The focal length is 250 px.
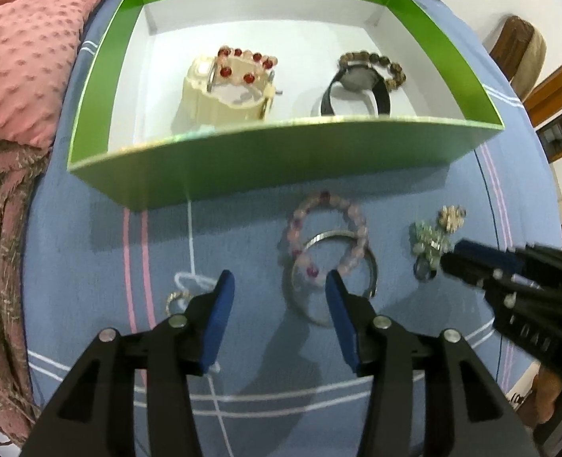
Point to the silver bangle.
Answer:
[373, 270]

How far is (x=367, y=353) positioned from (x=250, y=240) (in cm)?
9.8

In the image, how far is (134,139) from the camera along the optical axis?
0.471 ft

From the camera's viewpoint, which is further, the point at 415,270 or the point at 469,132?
the point at 415,270

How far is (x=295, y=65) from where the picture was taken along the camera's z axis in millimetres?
176

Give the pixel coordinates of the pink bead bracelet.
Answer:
(328, 231)

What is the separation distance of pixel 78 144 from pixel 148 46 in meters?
0.167

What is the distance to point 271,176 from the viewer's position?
13.5 cm

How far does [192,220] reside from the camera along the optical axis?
14.4 centimetres

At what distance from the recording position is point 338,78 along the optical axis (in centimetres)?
16.1

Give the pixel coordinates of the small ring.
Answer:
[177, 297]

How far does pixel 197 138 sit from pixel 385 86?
16.1 centimetres

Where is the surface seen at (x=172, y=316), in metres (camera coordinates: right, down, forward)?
(-0.039, 0.032, 0.078)

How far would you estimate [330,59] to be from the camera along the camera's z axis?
18.5 centimetres

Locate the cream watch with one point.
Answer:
(223,92)

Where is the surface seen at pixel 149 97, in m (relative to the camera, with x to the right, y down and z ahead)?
(-0.104, -0.102, 0.152)

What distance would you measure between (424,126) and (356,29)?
207mm

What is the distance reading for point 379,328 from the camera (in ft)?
0.242

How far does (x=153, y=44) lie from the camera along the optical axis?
0.529 ft

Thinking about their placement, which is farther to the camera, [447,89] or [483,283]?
[447,89]

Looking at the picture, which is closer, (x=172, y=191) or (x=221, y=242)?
(x=172, y=191)
